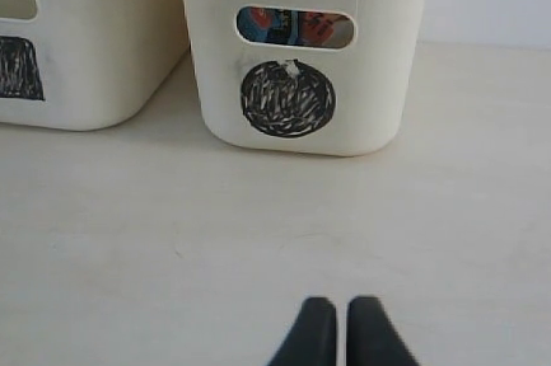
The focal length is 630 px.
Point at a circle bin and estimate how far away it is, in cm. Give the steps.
Location: (355, 84)
Edges: (188, 25), (419, 25)
Apparent size = 419 - 188 = 231 px
True size ≈ 15.6 cm
Distance from the camera = focal length * true size / apparent size = 630 * 15.6 / 231 = 42.5 cm
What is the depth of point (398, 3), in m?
0.399
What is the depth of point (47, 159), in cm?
45.5
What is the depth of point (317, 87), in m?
0.431
